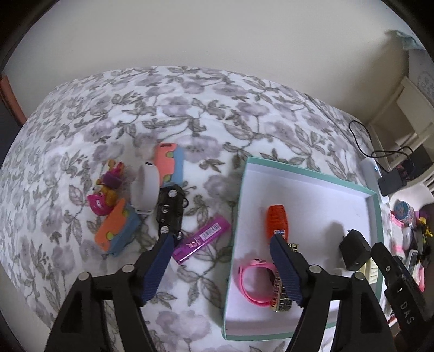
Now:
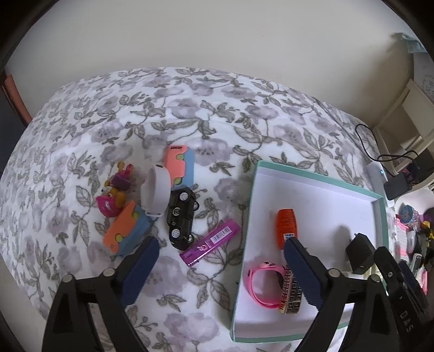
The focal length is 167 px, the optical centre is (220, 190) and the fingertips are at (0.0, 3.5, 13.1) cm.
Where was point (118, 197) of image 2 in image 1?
[109, 196]
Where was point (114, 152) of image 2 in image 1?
[106, 151]
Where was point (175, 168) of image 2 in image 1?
[165, 166]
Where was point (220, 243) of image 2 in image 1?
[210, 239]
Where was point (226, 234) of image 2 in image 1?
[215, 231]
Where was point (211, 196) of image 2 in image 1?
[200, 193]
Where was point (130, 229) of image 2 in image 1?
[121, 227]
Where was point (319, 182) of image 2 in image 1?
[310, 178]
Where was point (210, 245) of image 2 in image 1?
[200, 242]
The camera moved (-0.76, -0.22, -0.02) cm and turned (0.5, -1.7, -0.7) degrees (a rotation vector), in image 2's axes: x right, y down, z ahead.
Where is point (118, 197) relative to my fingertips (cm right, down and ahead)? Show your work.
Match in image 1: (109, 196)
Lens distortion: too large to triangulate
Depth ≈ 18.4 cm
Right of the camera ≈ -12.9 cm
Down from the camera ≈ 0.9 cm
From the fingertips = (right, down, depth) − fingertips = (-12.9, 0.9, 18.4) − (0.0, 3.5, 13.1) = (-12.9, -2.6, 5.3) cm
If I closed now, would that point be between the fingertips? no
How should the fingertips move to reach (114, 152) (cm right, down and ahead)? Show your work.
Match in image 1: (106, 151)
Lens distortion: too large to triangulate
Depth ≈ 24.1 cm
Right of the camera ≈ -18.1 cm
Down from the camera ≈ -6.6 cm
From the fingertips = (right, down, depth) − fingertips = (-18.1, -6.6, 24.1) − (0.0, 3.5, 13.1) = (-18.1, -10.1, 11.0) cm
If I closed now, would that point be between the fingertips? no
